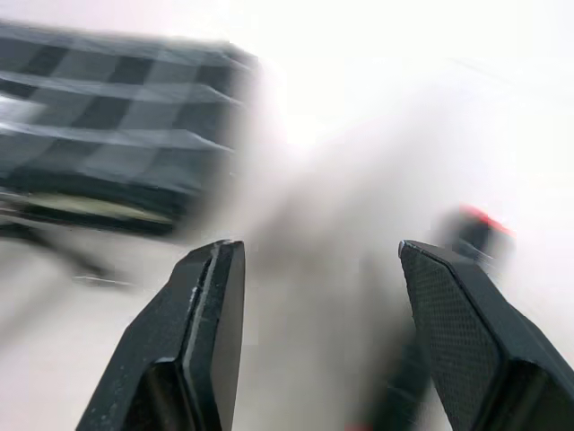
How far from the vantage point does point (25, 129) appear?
0.14 m

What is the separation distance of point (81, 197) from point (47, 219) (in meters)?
0.02

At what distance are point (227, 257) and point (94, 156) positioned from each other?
0.09 metres

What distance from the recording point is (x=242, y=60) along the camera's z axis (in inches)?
7.59

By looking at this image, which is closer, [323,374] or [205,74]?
[323,374]

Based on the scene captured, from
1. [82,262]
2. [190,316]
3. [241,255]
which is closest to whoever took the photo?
[190,316]

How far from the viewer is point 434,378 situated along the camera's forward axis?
0.08 meters

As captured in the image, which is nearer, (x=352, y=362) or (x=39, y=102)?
(x=352, y=362)

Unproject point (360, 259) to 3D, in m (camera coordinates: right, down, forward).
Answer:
(0.030, 0.016, 0.135)

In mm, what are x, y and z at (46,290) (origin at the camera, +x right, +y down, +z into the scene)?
(-85, 27, 126)

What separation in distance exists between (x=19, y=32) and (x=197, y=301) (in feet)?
0.67

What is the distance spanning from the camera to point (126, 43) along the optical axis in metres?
0.18

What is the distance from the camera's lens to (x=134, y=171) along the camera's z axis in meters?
0.14

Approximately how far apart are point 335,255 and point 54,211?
10.9 centimetres

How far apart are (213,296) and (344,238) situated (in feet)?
0.27

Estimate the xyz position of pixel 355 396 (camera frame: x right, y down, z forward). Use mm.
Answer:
(22, 55, 107)

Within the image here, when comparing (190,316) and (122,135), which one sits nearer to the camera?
(190,316)

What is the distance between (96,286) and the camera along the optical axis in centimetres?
12.6

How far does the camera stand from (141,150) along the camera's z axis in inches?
5.63

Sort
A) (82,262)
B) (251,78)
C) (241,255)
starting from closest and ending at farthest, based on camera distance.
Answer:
(241,255), (82,262), (251,78)

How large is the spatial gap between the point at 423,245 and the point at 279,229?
0.06 meters

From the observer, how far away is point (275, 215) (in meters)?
0.14

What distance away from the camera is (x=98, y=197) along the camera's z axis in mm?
130
